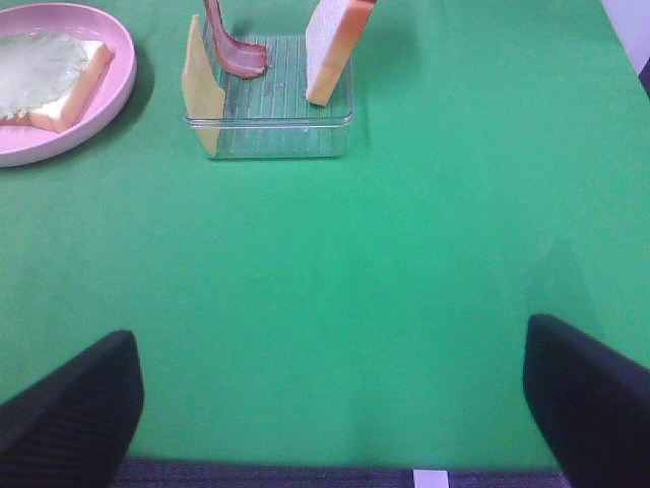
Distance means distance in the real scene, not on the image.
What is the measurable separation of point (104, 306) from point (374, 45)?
0.355m

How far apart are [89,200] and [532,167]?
1.197 ft

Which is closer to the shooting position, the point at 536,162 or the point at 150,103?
the point at 536,162

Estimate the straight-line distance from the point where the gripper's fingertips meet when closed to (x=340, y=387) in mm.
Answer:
219

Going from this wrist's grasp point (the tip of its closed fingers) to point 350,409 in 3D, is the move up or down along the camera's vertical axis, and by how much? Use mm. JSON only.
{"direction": "down", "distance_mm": 84}

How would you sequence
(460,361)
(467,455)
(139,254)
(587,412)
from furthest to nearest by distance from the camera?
(139,254)
(460,361)
(467,455)
(587,412)

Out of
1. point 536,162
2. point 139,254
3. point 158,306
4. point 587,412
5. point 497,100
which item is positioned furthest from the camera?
point 497,100

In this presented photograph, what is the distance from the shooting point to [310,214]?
404 millimetres

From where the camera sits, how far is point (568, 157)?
1.416ft

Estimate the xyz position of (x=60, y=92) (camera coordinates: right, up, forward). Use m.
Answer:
(-0.231, 0.116, 0.448)

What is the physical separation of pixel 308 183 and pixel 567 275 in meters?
0.208

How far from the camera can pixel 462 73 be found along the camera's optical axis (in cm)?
49.4

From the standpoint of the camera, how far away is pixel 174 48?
522 millimetres

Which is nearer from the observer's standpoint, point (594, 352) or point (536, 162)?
point (594, 352)

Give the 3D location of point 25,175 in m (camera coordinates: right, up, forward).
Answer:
(-0.251, 0.042, 0.430)

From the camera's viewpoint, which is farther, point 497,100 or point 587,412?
point 497,100

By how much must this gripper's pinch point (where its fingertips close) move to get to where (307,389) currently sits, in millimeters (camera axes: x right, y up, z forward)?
(-12, -74, 206)

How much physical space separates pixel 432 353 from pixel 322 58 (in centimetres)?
25.3

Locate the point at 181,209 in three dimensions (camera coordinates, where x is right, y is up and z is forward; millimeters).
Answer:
(-116, 12, 408)

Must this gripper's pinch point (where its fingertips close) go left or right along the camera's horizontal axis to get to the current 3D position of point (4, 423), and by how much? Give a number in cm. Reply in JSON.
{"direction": "left", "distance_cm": 5.0}

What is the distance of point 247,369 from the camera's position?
33.4cm

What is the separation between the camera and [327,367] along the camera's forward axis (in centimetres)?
33.4

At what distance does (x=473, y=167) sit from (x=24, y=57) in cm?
41.8

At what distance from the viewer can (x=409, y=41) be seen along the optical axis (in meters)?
0.524

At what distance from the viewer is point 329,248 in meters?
0.385

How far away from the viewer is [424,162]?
1.417 feet

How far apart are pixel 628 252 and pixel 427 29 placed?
296 mm
